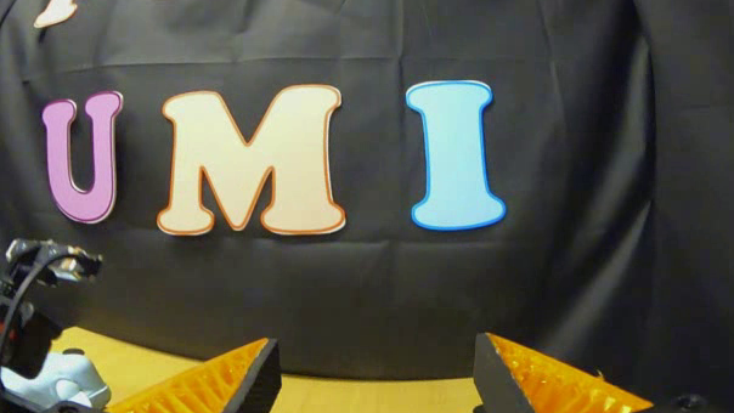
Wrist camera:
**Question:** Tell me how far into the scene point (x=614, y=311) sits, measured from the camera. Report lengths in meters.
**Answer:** Point (x=614, y=311) is at a depth of 0.738 m.

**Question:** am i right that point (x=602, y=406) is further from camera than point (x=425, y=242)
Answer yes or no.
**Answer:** no

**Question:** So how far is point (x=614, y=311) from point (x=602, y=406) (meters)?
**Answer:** The Euclidean distance from point (x=614, y=311) to point (x=602, y=406) measures 0.846 m.

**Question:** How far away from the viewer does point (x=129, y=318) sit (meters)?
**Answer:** Point (x=129, y=318) sits 0.730 m from the camera.

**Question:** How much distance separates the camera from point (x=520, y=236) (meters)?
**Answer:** Point (x=520, y=236) appears at a camera distance of 0.718 m.

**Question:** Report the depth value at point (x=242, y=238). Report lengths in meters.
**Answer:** The scene depth at point (x=242, y=238) is 0.732 m.

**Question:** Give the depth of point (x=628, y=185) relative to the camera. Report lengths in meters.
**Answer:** The distance between the lens and point (x=628, y=185) is 0.713 m.

